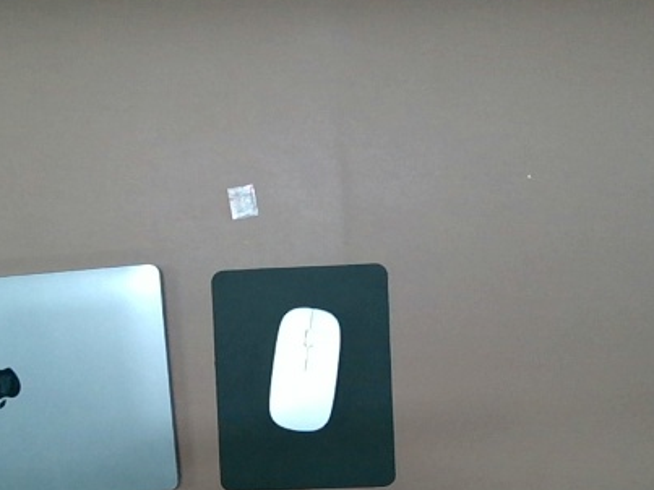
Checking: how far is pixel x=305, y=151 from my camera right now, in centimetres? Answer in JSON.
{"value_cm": 59.2}

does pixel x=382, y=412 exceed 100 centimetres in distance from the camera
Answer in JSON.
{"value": false}

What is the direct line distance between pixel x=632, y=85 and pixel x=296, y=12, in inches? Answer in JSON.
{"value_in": 12.4}

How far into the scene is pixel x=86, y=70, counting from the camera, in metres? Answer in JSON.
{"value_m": 0.584}

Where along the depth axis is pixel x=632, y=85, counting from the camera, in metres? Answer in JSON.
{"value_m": 0.613}

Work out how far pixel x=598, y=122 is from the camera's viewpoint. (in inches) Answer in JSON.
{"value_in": 24.0}

